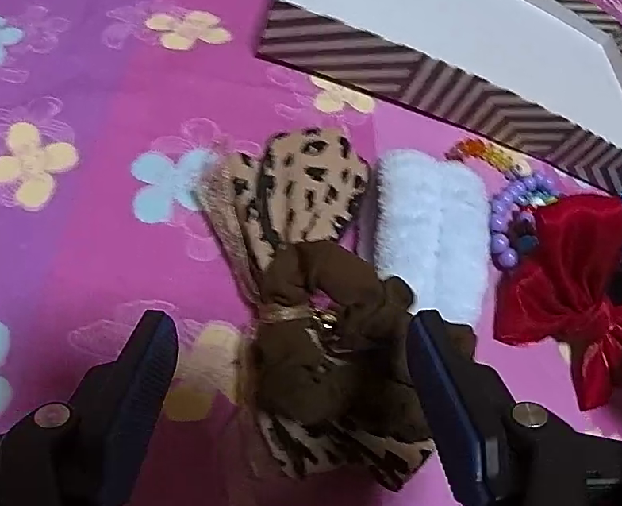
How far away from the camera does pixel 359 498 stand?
0.158 m

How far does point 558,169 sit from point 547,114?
54mm

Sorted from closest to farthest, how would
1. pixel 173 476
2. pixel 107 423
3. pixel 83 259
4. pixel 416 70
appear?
pixel 107 423, pixel 173 476, pixel 83 259, pixel 416 70

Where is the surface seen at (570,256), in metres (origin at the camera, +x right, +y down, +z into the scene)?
(0.115, 0.004, 0.196)

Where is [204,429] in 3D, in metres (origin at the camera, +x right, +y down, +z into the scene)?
(-0.035, 0.060, 0.154)

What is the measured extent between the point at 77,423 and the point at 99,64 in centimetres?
19.0

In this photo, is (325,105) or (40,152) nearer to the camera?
(40,152)

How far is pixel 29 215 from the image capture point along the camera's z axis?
6.51 inches

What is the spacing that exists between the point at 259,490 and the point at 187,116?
0.158m

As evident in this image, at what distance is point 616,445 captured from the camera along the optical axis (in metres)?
0.070

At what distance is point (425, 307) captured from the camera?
16.5 centimetres

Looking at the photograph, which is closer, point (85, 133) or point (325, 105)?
point (85, 133)

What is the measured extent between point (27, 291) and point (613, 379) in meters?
0.259

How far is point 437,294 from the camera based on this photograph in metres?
0.167

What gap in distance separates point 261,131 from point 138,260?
8.5 cm

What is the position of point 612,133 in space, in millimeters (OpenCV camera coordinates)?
(241, -88, 327)

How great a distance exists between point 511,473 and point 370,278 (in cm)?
8.9

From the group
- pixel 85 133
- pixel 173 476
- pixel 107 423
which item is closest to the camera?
pixel 107 423

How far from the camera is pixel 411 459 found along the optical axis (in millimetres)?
148

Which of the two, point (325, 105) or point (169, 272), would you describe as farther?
point (325, 105)

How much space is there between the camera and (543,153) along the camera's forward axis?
0.267m

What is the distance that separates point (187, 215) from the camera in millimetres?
188

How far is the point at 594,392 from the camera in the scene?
201 mm
